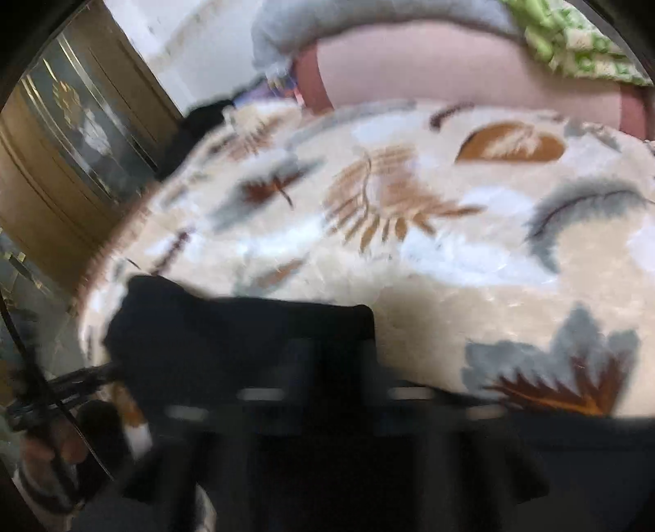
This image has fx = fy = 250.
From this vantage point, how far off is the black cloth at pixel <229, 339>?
0.162 metres
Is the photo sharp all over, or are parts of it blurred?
Parts of it are blurred, especially the dark foreground.
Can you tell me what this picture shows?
A cream bedspread with a leaf pattern fills much of the view, with folded bedding behind it, a wooden door with glass panels at the left and dark, blurry shapes in the foreground.
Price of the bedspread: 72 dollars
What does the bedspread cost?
72 dollars
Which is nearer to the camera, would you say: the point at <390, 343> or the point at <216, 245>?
the point at <390, 343>
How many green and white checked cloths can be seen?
Just one
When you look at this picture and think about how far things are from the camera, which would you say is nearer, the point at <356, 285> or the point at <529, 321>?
the point at <529, 321>
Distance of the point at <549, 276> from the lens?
0.128 metres
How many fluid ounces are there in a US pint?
16 fluid ounces
